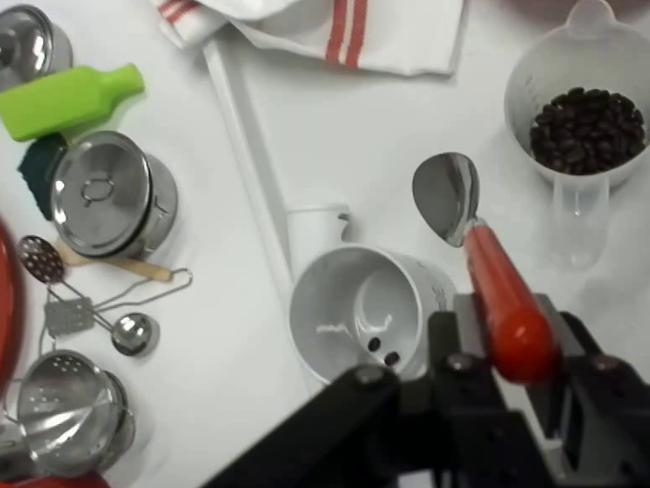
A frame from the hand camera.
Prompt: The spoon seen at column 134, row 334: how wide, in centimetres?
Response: 3.8 centimetres

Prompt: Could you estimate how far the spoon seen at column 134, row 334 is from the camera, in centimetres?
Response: 50.8 centimetres

